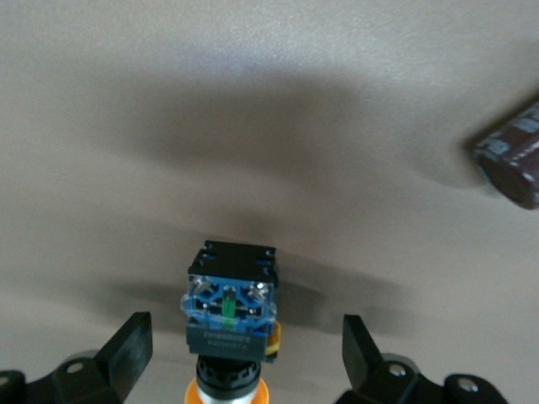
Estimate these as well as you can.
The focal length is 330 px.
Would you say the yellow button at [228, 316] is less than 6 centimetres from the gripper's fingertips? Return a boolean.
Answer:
true
